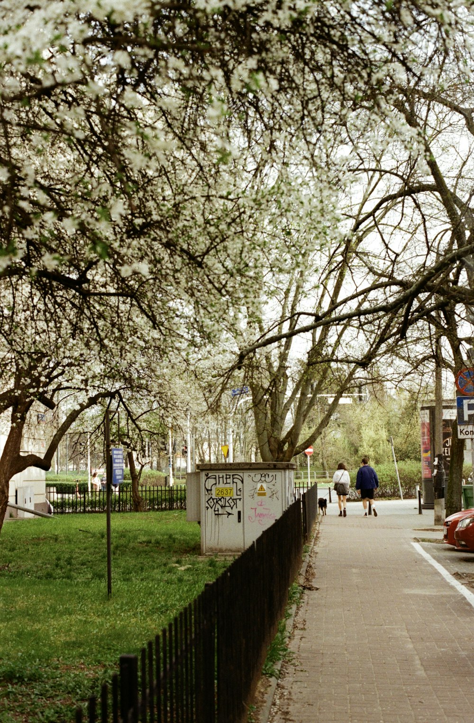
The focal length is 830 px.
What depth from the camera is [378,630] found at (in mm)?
8922

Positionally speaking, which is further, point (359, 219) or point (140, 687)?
point (359, 219)

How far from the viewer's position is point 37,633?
8.66 metres

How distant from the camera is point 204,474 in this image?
16.3m

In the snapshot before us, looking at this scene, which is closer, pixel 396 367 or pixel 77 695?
pixel 77 695

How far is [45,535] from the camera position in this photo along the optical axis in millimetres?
22203

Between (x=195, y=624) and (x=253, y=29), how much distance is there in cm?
342

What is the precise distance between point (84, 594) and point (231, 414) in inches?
455

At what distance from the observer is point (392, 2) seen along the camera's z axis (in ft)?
15.4

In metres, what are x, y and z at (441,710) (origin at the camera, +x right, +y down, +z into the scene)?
(1.47, 2.52, 5.97)

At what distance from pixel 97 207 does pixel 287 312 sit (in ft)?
42.7

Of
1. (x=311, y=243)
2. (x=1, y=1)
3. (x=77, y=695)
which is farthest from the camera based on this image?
(x=311, y=243)

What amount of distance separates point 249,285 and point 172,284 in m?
0.87

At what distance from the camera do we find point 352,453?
74938mm

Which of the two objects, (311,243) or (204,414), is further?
(204,414)

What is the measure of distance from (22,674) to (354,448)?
6942cm

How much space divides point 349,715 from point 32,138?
15.6 ft

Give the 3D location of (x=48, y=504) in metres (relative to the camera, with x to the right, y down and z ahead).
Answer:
(-7.83, 5.93, 34.31)

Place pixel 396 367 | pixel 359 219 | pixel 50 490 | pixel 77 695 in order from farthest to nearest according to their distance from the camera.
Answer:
pixel 50 490
pixel 396 367
pixel 359 219
pixel 77 695

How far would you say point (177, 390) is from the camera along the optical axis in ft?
73.5

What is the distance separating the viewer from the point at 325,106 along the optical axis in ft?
19.6

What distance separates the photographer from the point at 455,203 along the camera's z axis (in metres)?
13.0

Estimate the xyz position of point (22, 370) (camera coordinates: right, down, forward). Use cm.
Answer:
(-292, 13, 1128)
